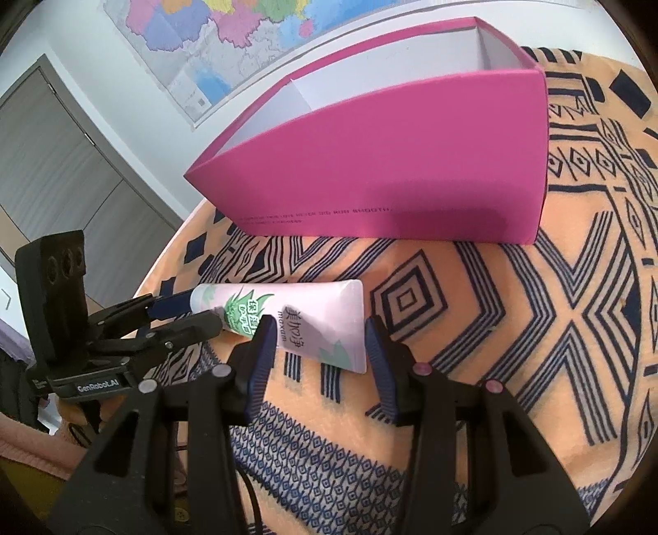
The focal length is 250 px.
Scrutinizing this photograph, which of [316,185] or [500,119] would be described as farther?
[316,185]

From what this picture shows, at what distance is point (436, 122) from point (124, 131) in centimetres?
138.1

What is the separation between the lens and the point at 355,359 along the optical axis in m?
0.121

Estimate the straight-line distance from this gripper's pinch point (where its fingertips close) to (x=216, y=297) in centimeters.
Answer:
8.4

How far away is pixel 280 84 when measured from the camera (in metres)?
0.305

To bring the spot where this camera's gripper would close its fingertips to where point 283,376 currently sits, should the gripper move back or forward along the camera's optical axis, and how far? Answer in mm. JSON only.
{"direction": "forward", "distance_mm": 23}

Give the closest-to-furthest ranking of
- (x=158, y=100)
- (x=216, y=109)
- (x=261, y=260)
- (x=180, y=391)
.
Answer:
(x=180, y=391), (x=261, y=260), (x=216, y=109), (x=158, y=100)

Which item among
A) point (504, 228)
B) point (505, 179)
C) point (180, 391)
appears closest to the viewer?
point (180, 391)

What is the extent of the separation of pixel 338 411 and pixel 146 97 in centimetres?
97.0

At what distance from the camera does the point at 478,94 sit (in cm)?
6.7

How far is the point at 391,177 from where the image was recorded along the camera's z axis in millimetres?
127

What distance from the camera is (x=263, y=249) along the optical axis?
0.253 metres

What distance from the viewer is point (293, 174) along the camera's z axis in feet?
0.519

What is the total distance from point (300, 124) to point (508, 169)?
106 mm

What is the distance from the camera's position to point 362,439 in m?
0.103

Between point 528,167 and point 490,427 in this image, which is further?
point 528,167

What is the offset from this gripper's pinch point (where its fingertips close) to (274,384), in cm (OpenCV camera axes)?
(-3.0, 4.6, 2.2)

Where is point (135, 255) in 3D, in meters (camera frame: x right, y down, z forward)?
(-0.988, -0.016, 1.103)

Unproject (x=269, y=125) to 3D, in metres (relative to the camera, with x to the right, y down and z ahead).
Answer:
(-0.067, -0.179, 0.301)

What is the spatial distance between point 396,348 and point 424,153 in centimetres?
8.7

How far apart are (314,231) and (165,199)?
134.9 centimetres

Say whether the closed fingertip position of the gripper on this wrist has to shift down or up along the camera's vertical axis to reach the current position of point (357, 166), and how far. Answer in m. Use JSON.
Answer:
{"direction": "up", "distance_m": 0.087}

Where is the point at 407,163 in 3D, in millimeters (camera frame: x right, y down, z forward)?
(44, -47, 114)

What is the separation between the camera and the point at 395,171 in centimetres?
12.3

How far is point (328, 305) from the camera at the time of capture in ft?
0.393

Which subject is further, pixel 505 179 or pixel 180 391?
pixel 505 179

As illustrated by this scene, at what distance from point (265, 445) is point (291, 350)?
6.6cm
